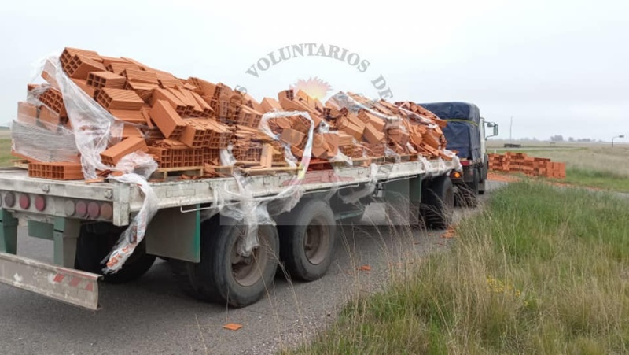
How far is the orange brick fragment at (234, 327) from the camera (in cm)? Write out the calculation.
Endpoints: (223, 325), (242, 327)
Real size ≈ 16.4 cm
Apparent size = √((242 - 223)² + (327 - 325)²) = 19 px
Focal length ≈ 490 px
Distance = focal length · real size / apparent size = 490 · 16.4 / 19 = 422.9 cm
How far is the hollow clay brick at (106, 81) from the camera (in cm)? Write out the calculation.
Endpoints: (86, 79), (126, 79)
Real size ≈ 34.4 cm
Apparent size = 126 - 86 = 40 px
Distance = focal length · real size / apparent size = 490 · 34.4 / 40 = 421.4 cm
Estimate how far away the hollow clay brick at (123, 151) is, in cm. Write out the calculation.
Endpoints: (101, 160), (145, 140)
Real size ≈ 38.5 cm
Apparent size = √((145 - 101)² + (160 - 140)²) = 48 px
Distance = focal length · real size / apparent size = 490 · 38.5 / 48 = 393.0 cm
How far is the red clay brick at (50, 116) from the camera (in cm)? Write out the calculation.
Endpoints: (38, 111), (60, 123)
Real size ≈ 21.9 cm
Apparent size = √((60 - 38)² + (123 - 111)²) = 25 px
Distance = focal length · real size / apparent size = 490 · 21.9 / 25 = 429.2 cm
